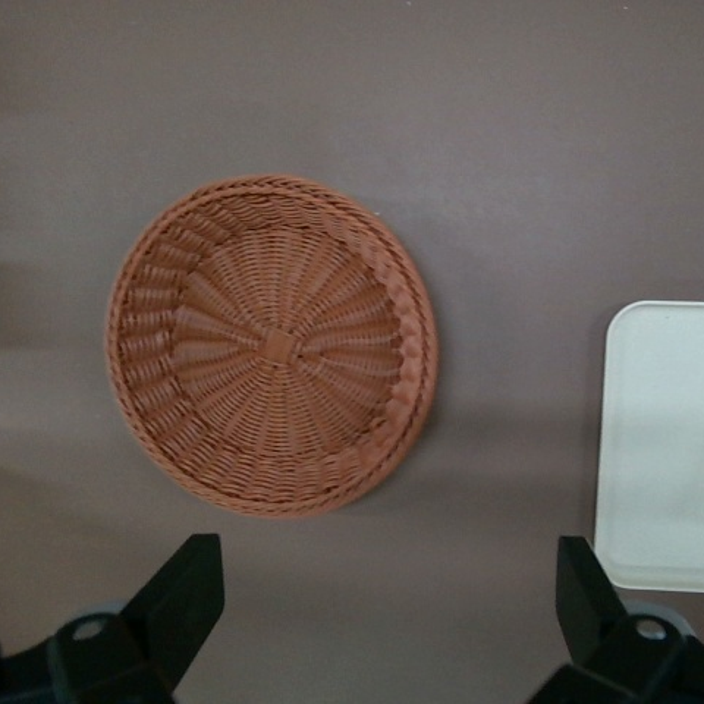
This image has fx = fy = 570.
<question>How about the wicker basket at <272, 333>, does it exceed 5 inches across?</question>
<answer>yes</answer>
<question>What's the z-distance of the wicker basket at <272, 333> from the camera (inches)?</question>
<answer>20.4</answer>
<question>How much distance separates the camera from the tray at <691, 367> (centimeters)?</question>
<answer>50.3</answer>
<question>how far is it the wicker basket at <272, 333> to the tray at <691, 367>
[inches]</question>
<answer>14.9</answer>
